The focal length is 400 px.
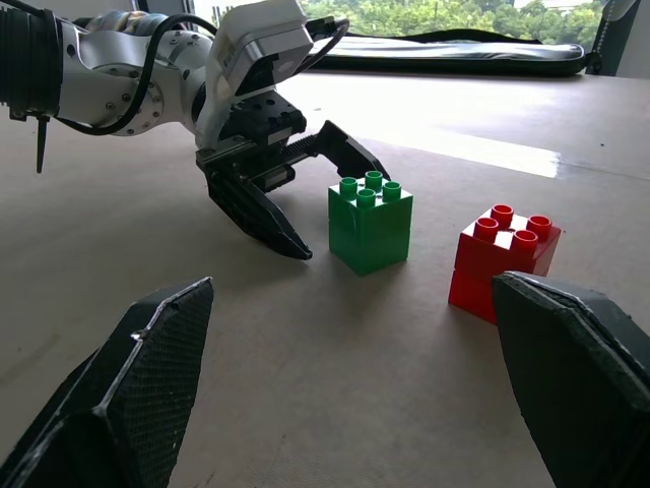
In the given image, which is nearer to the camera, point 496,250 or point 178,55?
point 496,250

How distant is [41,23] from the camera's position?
241 mm

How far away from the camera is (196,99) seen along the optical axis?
270 millimetres

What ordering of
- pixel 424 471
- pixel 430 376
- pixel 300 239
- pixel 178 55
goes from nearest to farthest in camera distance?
pixel 424 471 < pixel 430 376 < pixel 300 239 < pixel 178 55

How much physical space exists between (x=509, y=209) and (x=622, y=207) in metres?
0.136

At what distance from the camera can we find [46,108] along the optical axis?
10.01 inches

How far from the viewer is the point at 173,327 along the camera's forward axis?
76mm

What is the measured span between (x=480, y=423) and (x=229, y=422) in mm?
88

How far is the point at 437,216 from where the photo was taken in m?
0.257

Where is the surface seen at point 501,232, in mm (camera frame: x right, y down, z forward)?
(81, -5, 173)

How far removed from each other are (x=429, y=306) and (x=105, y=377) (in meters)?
0.155

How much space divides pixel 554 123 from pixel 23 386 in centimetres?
47.1

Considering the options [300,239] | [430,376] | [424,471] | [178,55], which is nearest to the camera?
[424,471]

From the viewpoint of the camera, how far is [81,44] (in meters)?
0.253

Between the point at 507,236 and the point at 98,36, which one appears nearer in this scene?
the point at 507,236

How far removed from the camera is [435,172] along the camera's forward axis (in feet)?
1.021

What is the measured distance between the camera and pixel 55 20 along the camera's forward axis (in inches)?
9.58

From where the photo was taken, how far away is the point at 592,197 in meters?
0.271

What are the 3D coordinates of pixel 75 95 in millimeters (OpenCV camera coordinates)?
(-153, -95, 257)

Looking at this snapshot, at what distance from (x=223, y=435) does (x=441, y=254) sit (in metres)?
0.146

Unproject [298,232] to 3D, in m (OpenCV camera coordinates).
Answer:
(-0.010, -0.006, 0.247)

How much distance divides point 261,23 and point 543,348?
0.637 feet
